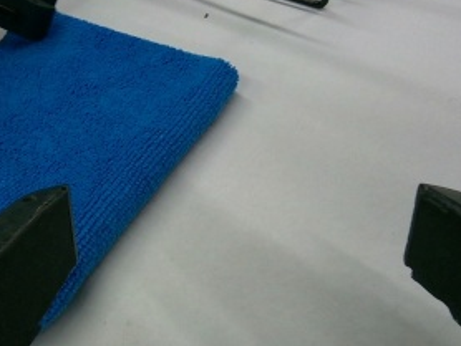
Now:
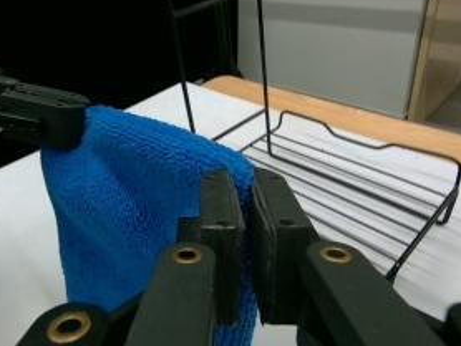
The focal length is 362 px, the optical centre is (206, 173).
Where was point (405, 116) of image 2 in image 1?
out of view
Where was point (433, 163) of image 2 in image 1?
out of view
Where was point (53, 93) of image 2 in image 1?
moved
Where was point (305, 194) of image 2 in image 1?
out of view
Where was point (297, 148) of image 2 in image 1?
out of view
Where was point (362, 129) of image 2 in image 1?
out of view
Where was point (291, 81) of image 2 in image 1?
out of view
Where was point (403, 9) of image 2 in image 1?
out of view
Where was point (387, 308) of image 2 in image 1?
on the gripper
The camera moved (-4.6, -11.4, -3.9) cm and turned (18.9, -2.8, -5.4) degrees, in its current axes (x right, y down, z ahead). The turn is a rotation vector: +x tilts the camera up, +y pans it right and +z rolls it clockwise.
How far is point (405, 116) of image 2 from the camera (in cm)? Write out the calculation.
In image 1: out of view, so can't triangulate
Depth ≈ 144.9 cm
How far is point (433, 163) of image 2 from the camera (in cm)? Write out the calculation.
In image 1: out of view, so can't triangulate
Depth ≈ 38.5 cm
